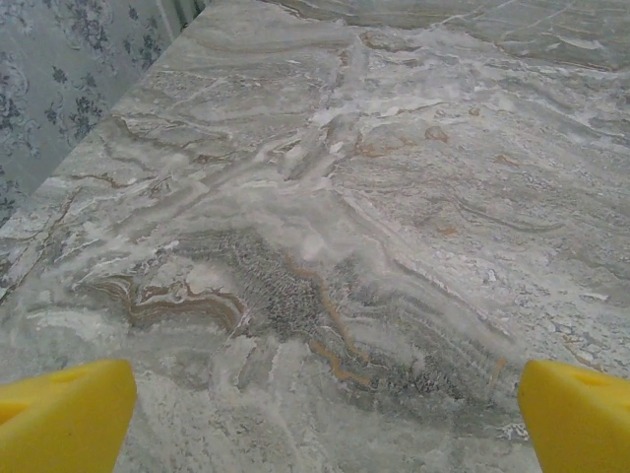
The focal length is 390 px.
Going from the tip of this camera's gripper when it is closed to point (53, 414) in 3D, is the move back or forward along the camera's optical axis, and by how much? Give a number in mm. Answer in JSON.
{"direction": "back", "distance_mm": 25}

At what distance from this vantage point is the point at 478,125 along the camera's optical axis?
9.26 inches

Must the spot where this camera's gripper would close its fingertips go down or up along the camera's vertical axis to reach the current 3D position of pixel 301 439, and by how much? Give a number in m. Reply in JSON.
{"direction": "down", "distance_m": 0.037}

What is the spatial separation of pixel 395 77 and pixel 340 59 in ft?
0.167

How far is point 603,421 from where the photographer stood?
0.217ft

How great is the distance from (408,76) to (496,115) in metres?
0.072

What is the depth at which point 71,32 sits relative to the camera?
0.310 metres

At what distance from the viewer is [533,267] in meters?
0.171

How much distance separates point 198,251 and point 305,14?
0.275m

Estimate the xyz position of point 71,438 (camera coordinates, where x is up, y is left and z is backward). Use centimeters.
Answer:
(-3.8, 4.7, -7.3)

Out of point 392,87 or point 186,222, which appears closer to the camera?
point 186,222

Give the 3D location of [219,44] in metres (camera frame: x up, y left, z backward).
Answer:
(0.168, 0.088, -0.336)

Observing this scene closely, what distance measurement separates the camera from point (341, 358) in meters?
0.154

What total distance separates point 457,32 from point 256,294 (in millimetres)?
274

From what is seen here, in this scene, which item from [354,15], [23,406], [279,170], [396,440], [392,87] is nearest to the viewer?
[23,406]

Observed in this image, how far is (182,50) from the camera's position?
335 millimetres

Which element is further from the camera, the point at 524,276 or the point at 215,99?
the point at 215,99

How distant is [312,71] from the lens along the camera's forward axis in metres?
0.293

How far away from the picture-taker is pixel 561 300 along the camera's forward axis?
16.1cm

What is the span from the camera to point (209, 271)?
186 mm

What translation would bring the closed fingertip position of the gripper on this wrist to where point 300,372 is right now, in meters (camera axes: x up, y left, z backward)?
(-0.018, 0.009, -0.059)

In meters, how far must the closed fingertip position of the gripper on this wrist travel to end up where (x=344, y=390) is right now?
0.059

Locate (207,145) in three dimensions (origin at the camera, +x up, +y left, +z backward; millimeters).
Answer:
(59, 72, -248)

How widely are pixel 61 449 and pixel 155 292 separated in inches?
4.59

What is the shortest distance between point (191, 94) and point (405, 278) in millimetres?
217

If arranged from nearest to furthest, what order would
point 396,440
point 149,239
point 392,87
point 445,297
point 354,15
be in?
point 396,440 < point 445,297 < point 149,239 < point 392,87 < point 354,15

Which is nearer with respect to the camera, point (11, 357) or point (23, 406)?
point (23, 406)
